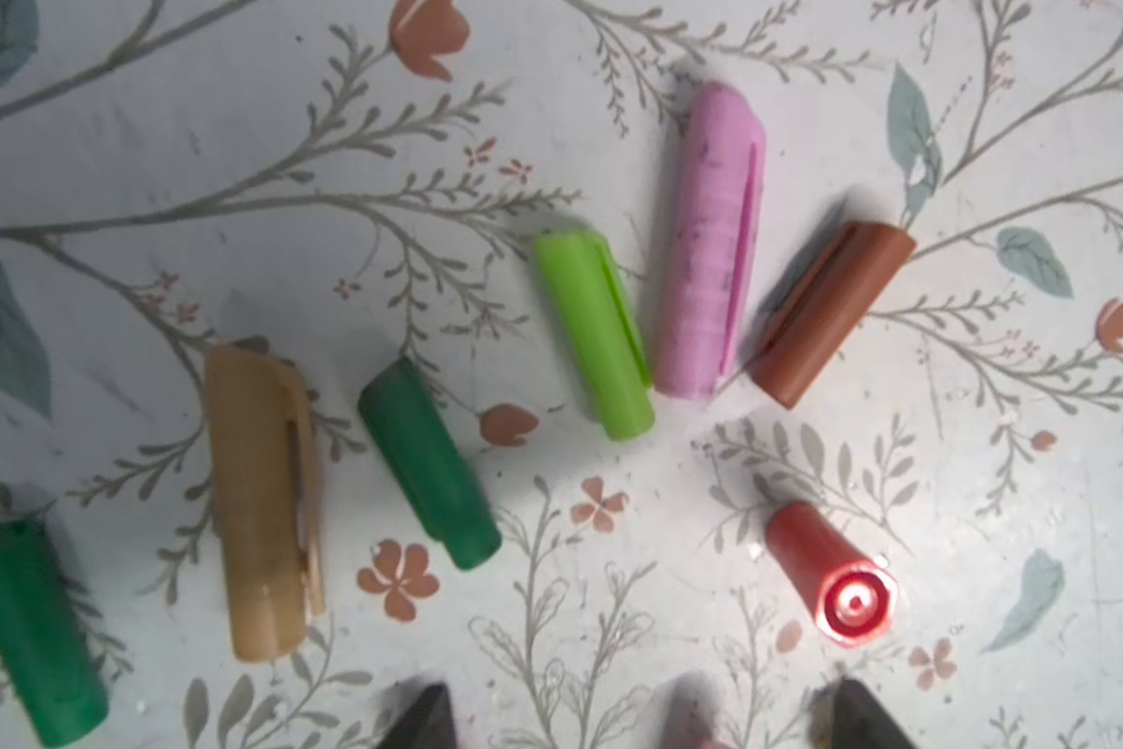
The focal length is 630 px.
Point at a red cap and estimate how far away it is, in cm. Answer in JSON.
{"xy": [827, 565], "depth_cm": 11.9}
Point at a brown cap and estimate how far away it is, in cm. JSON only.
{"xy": [832, 317], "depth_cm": 13.1}
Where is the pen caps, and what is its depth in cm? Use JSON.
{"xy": [594, 332], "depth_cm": 12.6}
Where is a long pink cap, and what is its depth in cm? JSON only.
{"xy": [706, 254], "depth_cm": 12.3}
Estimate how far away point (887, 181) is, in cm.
13.9
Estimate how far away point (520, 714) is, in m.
0.145
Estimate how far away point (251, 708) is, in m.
0.137
